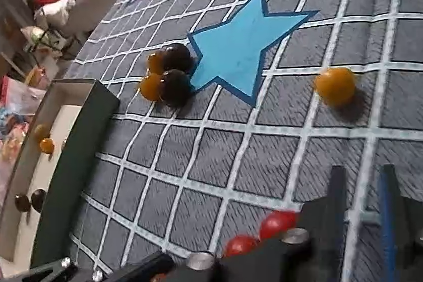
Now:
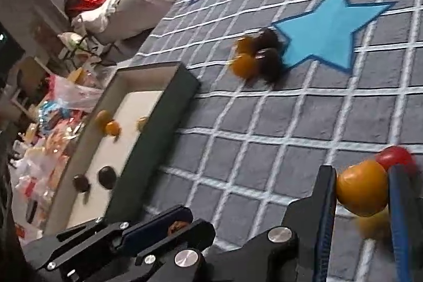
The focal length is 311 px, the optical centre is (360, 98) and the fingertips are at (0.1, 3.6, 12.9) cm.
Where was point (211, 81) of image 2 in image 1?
[127, 101]
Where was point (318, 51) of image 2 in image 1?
[224, 73]
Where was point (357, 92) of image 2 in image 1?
[256, 129]
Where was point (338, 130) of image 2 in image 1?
[233, 176]
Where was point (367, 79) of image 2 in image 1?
[269, 113]
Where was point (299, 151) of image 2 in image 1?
[194, 196]
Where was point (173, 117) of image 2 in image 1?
[91, 140]
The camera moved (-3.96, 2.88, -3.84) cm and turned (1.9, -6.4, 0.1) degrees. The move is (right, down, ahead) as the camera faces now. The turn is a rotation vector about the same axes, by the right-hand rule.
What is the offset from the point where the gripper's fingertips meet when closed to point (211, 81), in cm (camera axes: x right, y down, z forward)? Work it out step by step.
Match in image 1: (127, 101)
Lens distortion: too large to triangulate
Estimated depth ≈ 29.8 cm
Right of the camera ≈ -15.5 cm
Down from the camera ≈ -1.7 cm
From the fingertips = (right, down, depth) − fingertips = (-15.5, -1.7, 29.8) − (0.1, 3.6, 12.9) = (-15.6, -5.3, 16.9) cm
Between the fingers? no
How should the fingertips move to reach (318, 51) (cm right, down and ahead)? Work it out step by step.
Match in image 1: (224, 73)
Lens distortion: too large to triangulate
Estimated depth ≈ 26.2 cm
Right of the camera = (x − centre x) × depth / focal length = (318 − 360) × 26.2 / 311 = -3.5 cm
Down from the camera = (y − centre y) × depth / focal length = (51 − 98) × 26.2 / 311 = -4.0 cm
From the fingertips = (right, down, depth) − fingertips = (-3.5, -4.0, 26.2) − (0.1, 3.6, 12.9) = (-3.6, -7.6, 13.3) cm
Between the fingers? no
